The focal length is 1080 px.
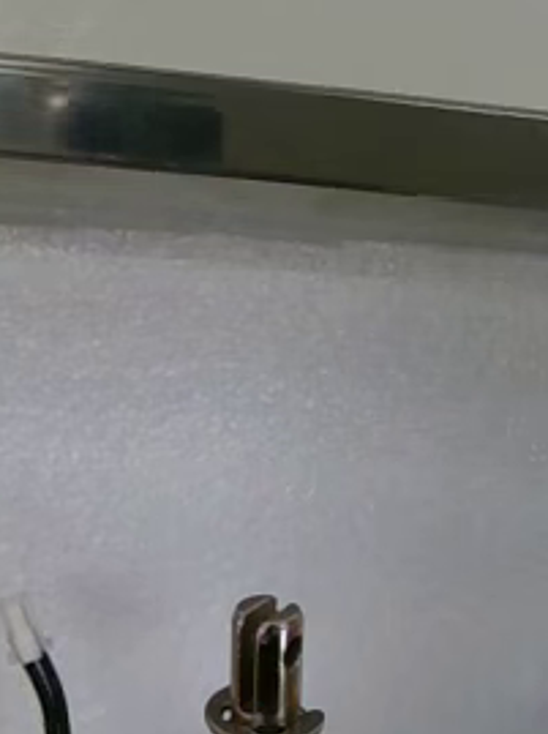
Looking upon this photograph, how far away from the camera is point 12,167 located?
0.14 meters

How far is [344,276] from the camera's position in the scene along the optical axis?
0.543 feet

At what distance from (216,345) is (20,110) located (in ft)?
0.16

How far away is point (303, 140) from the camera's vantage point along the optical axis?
0.14 metres

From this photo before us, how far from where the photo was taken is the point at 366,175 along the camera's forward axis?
0.14 metres

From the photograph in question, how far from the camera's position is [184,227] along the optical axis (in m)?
0.16

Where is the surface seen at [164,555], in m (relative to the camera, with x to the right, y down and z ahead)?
(-0.017, 0.030, 0.167)

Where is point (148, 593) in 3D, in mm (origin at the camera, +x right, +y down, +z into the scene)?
(-20, 36, 167)

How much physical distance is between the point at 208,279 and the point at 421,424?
0.04m

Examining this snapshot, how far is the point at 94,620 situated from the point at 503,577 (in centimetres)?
6.7

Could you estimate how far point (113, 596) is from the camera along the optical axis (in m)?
0.17

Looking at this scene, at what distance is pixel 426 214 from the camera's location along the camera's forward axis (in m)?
0.16

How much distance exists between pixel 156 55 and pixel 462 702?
0.376ft

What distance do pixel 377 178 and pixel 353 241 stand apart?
1.02 inches

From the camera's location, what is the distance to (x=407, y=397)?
0.17 meters

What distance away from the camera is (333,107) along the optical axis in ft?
0.45

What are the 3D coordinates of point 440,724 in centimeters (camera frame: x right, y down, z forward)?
(2.8, 6.0, 17.8)

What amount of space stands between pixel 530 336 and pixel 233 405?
1.91 inches
